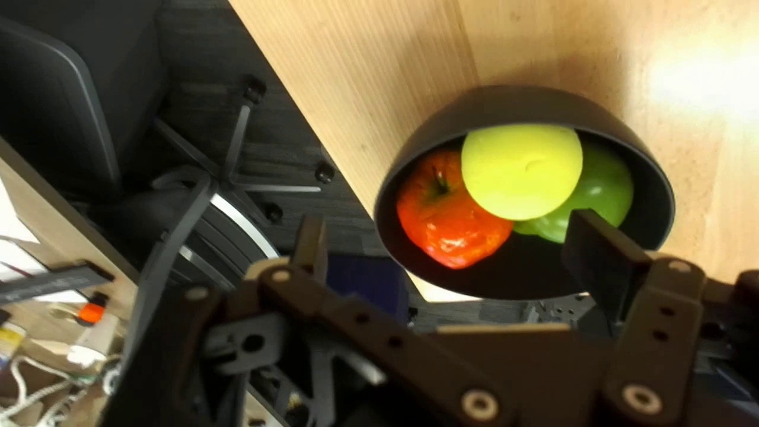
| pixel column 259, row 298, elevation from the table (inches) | 7.4 |
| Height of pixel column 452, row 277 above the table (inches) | 2.1 |
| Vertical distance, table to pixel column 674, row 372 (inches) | 7.9 |
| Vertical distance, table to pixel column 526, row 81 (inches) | 0.0 |
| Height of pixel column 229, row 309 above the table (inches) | 7.6 |
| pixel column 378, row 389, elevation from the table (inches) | 8.3 |
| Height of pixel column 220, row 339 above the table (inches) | 7.9 |
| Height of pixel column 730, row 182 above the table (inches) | 0.0 |
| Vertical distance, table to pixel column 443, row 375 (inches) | 8.2 |
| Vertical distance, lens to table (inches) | 9.2 |
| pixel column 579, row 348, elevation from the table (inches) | 7.6 |
